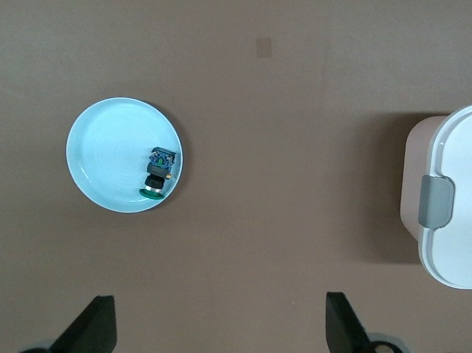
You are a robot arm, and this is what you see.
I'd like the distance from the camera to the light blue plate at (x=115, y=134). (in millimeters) 571 mm
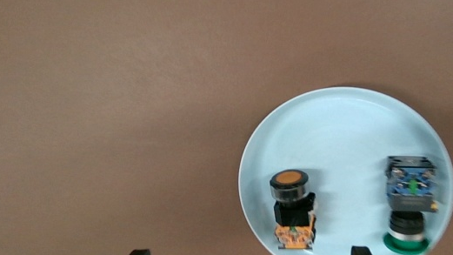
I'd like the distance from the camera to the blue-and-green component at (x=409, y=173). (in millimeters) 269 mm
